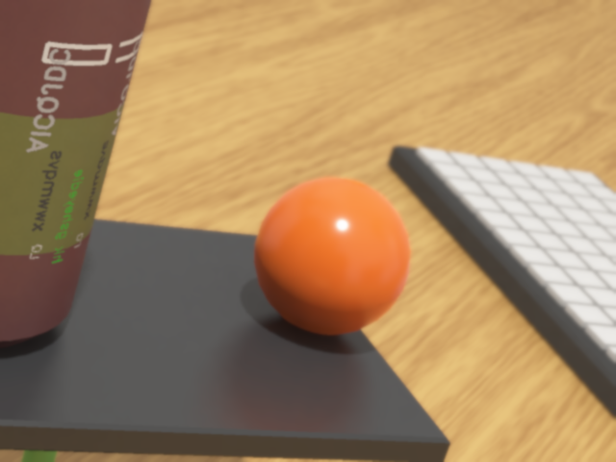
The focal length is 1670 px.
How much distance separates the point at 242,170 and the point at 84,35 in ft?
1.516

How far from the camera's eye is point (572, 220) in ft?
2.780

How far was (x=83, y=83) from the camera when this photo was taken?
0.370m

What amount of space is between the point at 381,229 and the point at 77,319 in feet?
0.271

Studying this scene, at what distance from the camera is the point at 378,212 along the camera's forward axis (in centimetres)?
44.1

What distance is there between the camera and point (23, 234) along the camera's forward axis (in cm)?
38.0

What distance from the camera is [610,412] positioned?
2.263 ft

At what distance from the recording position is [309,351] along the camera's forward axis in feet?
1.465

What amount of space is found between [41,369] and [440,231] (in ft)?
1.481

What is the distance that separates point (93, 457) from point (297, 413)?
0.495ft

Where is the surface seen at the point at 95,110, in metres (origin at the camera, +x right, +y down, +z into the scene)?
(-0.048, -0.027, 0.377)

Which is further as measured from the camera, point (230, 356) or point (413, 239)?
point (413, 239)

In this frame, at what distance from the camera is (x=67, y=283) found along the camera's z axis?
401mm

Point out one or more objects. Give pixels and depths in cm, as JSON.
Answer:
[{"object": "ball", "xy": [332, 256], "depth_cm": 43.3}]

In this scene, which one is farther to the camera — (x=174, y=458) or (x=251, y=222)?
(x=251, y=222)

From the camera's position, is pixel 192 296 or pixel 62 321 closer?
pixel 62 321

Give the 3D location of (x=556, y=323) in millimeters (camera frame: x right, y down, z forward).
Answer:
(109, 41, 731)

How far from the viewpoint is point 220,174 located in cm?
81.2
